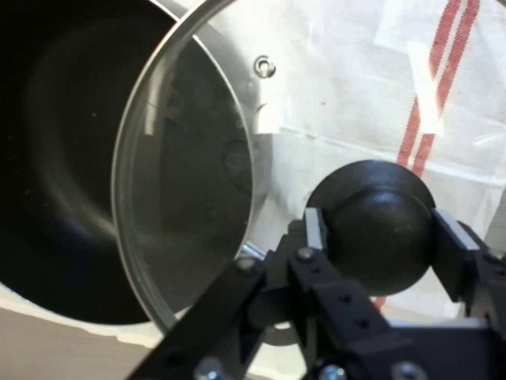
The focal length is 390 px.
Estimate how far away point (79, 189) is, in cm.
37.5
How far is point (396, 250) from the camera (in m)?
0.154
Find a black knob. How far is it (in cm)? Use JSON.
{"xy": [383, 245], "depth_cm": 15.4}
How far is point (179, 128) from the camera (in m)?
0.202
